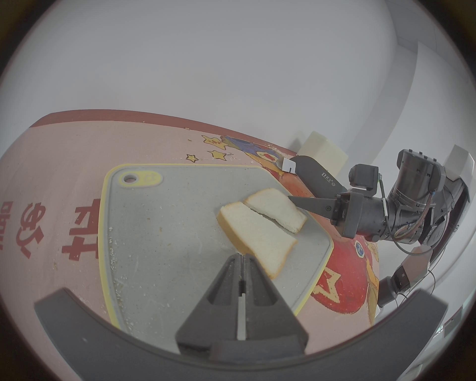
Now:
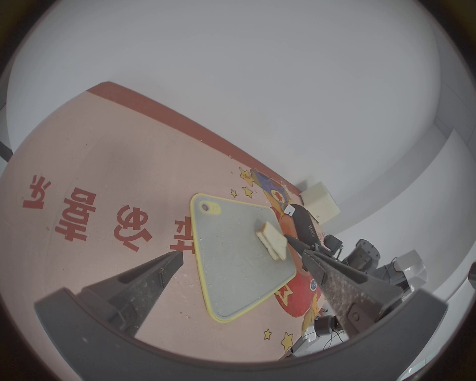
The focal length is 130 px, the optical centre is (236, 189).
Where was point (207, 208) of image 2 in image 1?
[133, 180]
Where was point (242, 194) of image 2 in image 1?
[208, 158]
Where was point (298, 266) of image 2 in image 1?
[331, 232]
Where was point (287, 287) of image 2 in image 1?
[330, 271]
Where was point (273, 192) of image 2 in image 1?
[260, 153]
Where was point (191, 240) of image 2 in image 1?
[96, 234]
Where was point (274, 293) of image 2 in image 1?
[312, 293]
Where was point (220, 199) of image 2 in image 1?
[162, 166]
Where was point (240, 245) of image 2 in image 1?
[209, 226]
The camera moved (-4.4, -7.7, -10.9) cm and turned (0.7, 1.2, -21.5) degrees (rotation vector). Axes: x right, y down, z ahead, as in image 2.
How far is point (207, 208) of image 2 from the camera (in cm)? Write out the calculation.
In image 1: (133, 180)
Lens distortion: too large to triangulate
Depth ≈ 21.5 cm
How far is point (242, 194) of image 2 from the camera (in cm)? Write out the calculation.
In image 1: (208, 158)
Lens distortion: small
With the camera's turn undone = (208, 158) rotated by (-0.7, -1.2, 21.5) degrees = (218, 151)
Disparity in y = 151 - 194 = -43 px
Pixels from centre = 151 - 189 = -38 px
Depth = (focal length · move down - pixels from centre · move ahead) / disparity = (130 · (-7.7) - (-38) · (-10.9)) / (-43) = (-1001 - 414.2) / (-43) = -1415.2 / (-43) = 32.9 cm
